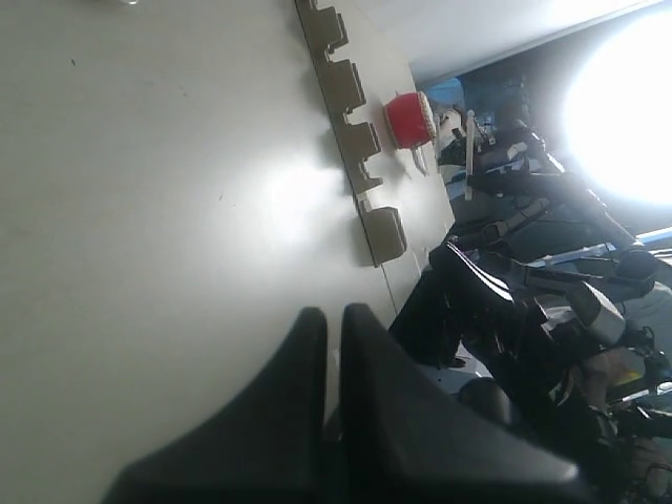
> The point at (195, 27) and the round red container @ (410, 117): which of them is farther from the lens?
The round red container @ (410, 117) is farther.
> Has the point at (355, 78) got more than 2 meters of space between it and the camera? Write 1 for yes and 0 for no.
0
